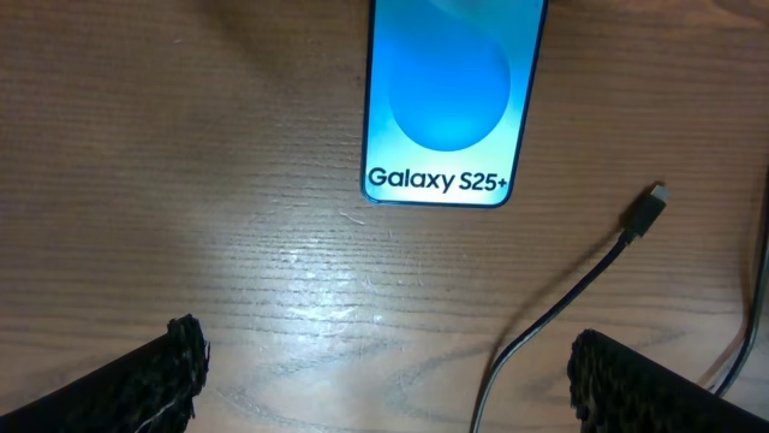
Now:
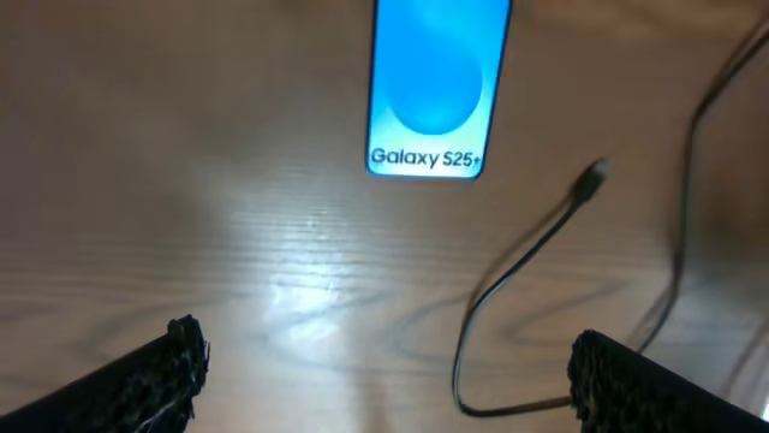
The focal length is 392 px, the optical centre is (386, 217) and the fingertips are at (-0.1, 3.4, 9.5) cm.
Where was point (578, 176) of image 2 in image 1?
[630, 202]
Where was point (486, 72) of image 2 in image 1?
[515, 74]
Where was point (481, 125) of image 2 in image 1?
[508, 140]
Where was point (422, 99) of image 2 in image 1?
[433, 107]
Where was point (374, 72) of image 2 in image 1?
[372, 73]
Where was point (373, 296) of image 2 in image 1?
[372, 345]
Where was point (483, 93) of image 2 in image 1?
[512, 99]
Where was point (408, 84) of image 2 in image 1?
[415, 89]
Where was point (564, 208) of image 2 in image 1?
[612, 241]
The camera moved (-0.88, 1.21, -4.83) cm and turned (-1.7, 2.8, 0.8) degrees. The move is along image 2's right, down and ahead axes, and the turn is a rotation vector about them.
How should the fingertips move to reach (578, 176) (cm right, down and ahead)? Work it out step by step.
In image 1: (630, 202)
Lens distortion: small
Without the rotation = (630, 202) rotated by (1.7, -2.8, -0.8) degrees = (604, 188)
Shift in x = 604 - 578 = 26 px
Pixels from centre = 604 - 386 = 218 px
Depth = (focal length * move right - pixels from centre * move ahead) / shift = (392 * (-0.88) - 218 * (-4.83)) / 26 = (-344.96 - (-1052.94)) / 26 = 707.98 / 26 = 27.2 cm
Right of the camera = (x - centre x) * depth / focal length = (578 - 386) * 27.2 / 392 = 13.3 cm
Down from the camera = (y - centre y) * depth / focal length = (176 - 217) * 27.2 / 392 = -2.8 cm
Offset = (right, down, depth) - fingertips = (13.3, -2.8, 27.2) - (-0.1, 3.4, 9.5) = (13.4, -6.2, 17.7) cm
Between the fingers? no
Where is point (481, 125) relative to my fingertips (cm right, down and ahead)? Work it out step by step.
In image 1: (508, 140)
Lens distortion: small
Without the rotation = (508, 140) rotated by (1.7, -2.8, -0.8) degrees = (487, 127)
Shift in x = 487 - 481 = 6 px, too small to triangulate
Depth by eye ~ 23.3 cm
Right of the camera = (x - centre x) * depth / focal length = (481 - 386) * 23.3 / 392 = 5.6 cm
Down from the camera = (y - centre y) * depth / focal length = (125 - 217) * 23.3 / 392 = -5.5 cm
Offset = (right, down, depth) - fingertips = (5.6, -5.5, 23.3) - (-0.1, 3.4, 9.5) = (5.7, -8.9, 13.8) cm
Between the fingers? no
